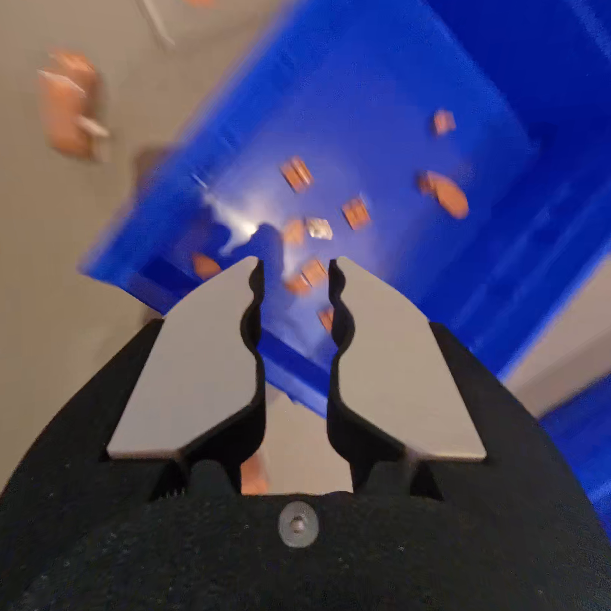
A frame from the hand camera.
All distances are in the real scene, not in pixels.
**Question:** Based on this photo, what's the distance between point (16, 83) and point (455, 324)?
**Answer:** 32.7cm.

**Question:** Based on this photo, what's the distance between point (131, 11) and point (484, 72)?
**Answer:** 25.4cm.

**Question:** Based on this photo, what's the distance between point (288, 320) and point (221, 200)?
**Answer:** 10.5cm.

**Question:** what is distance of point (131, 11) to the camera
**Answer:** 20.5cm.

